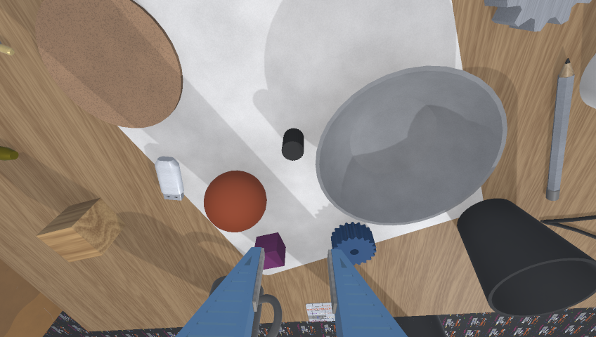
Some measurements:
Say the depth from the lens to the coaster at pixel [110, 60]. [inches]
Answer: 7.7 inches
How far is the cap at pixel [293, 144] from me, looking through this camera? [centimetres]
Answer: 21.1 centimetres
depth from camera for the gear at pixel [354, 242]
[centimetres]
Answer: 27.9 centimetres
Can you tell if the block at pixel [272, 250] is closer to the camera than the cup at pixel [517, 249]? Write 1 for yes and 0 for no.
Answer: 0
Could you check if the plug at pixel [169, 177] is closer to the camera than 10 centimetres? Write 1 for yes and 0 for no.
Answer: 0
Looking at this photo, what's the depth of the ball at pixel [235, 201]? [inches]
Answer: 8.4 inches
